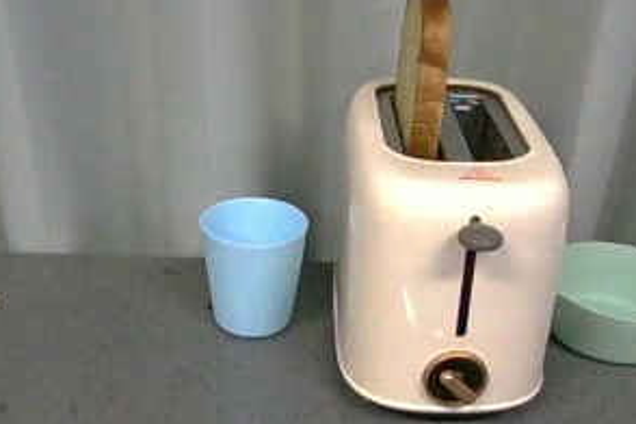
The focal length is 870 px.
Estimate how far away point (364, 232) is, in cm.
50.5
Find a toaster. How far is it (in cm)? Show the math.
Location: (444, 288)
Opposite edges: (341, 238), (561, 256)
Size in the image = √((561 − 341)² + (256 − 238)²) = 221 px
Real size ≈ 13.0 cm
Depth = focal length × real size ÷ size in the image = 870 × 13.0 ÷ 221 = 51.2 cm
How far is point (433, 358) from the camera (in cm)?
52.1
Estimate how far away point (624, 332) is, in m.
0.607
